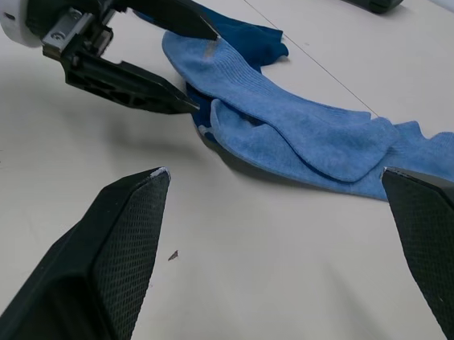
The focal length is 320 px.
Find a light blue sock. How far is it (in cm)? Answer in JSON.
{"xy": [340, 143], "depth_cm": 25.6}
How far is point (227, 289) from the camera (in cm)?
17.2
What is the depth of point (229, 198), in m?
0.216
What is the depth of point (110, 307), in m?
0.062
